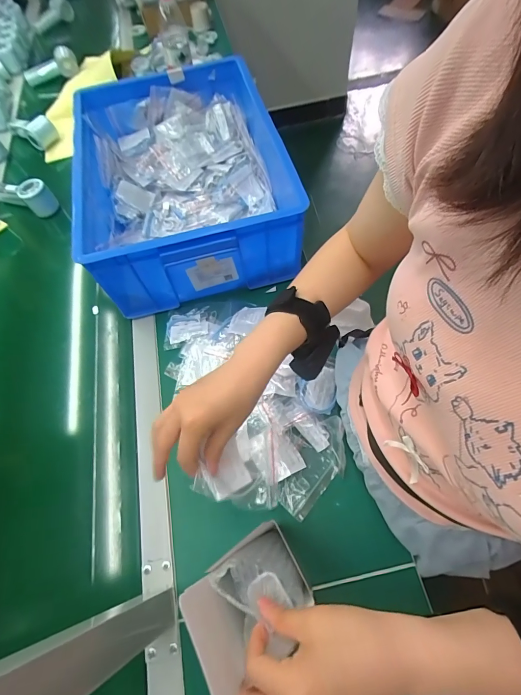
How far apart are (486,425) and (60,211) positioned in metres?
0.894

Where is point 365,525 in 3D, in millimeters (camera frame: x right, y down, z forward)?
(138, 233, 454)

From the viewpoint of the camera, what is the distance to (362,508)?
0.461m

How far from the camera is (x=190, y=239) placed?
0.486 metres

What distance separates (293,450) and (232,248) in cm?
30.4

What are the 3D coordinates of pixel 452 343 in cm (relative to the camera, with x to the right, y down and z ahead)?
(11.5, -0.2, 20.6)

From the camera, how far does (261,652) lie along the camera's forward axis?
9.43 inches

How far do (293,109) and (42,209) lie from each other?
5.849ft

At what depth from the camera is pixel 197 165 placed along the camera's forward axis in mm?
694

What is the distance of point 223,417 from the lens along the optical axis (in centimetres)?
30.2

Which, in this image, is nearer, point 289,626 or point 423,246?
point 423,246

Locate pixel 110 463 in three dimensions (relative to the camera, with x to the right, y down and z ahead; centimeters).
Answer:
(-22.3, 17.3, 51.5)

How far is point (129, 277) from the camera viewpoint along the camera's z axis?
541 mm

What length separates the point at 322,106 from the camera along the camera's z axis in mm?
2126

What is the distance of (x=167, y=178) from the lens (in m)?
0.689

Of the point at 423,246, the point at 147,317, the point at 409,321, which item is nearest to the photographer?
the point at 423,246

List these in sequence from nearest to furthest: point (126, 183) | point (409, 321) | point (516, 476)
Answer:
point (516, 476), point (409, 321), point (126, 183)

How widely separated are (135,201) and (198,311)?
277 millimetres

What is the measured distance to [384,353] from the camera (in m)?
0.330

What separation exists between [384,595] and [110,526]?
368 mm

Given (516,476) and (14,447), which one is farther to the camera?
(14,447)

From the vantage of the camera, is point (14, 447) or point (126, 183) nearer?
point (126, 183)

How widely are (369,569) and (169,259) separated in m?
0.492
